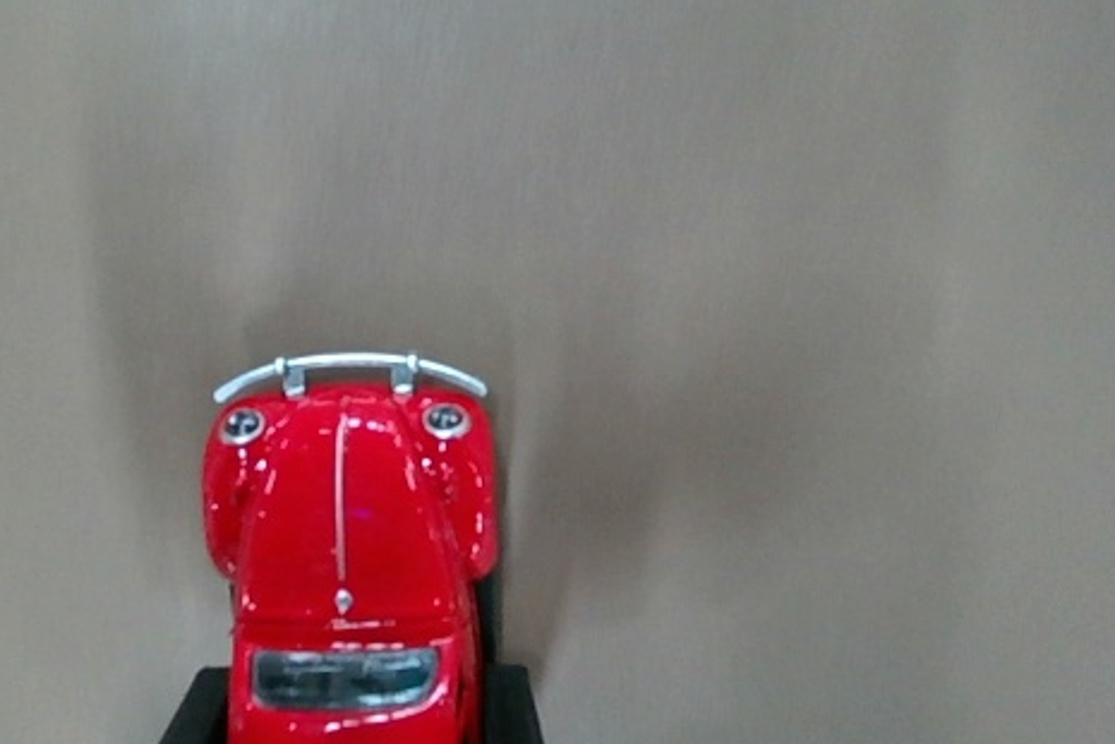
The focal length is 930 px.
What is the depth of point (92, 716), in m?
0.169
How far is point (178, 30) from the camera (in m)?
0.150
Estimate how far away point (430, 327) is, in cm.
15.5
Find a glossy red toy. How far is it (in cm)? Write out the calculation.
Position in the image: (348, 493)
Edge pixels: (234, 648), (479, 637)
Apparent size = √((479 - 234)² + (648 - 637)²) = 245 px
True size ≈ 3.6 cm
Depth = focal length · true size / apparent size = 930 · 3.6 / 245 = 13.7 cm
